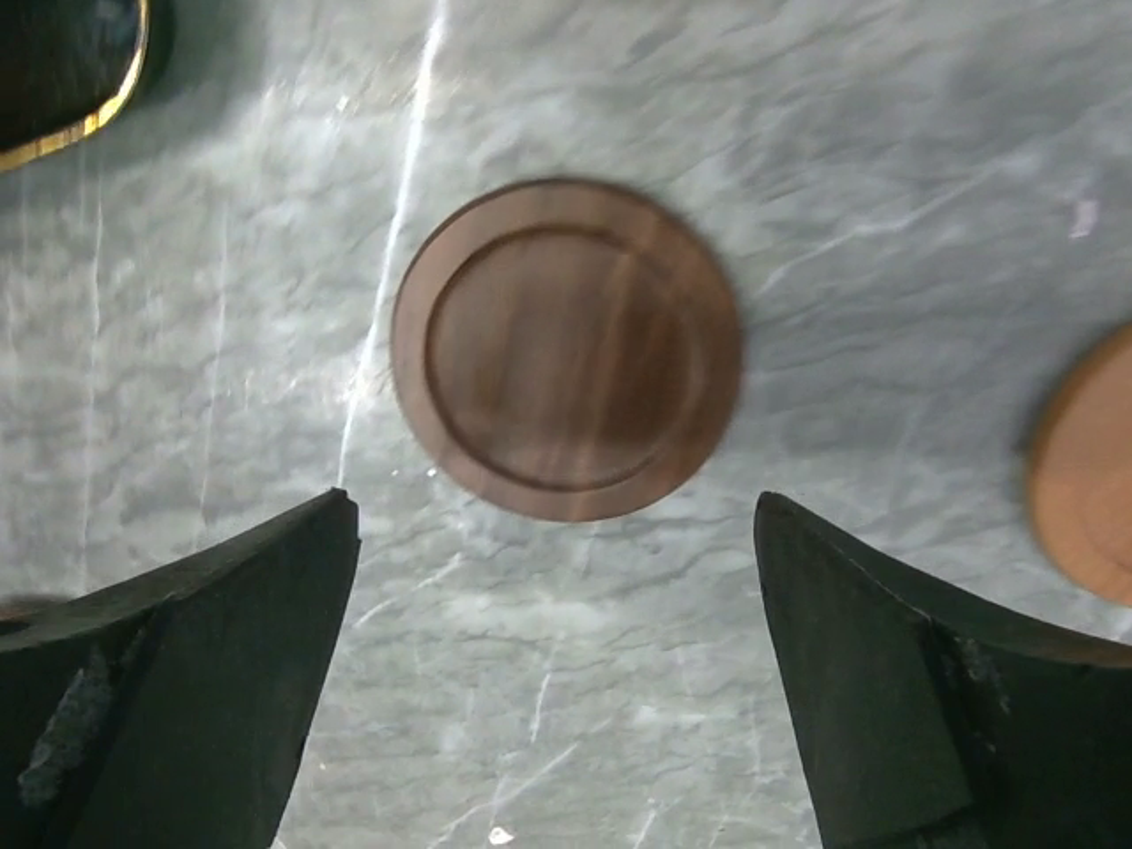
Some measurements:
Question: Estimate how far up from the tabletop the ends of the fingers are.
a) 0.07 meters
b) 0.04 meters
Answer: b) 0.04 meters

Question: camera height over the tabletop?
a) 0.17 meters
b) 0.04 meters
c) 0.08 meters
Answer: a) 0.17 meters

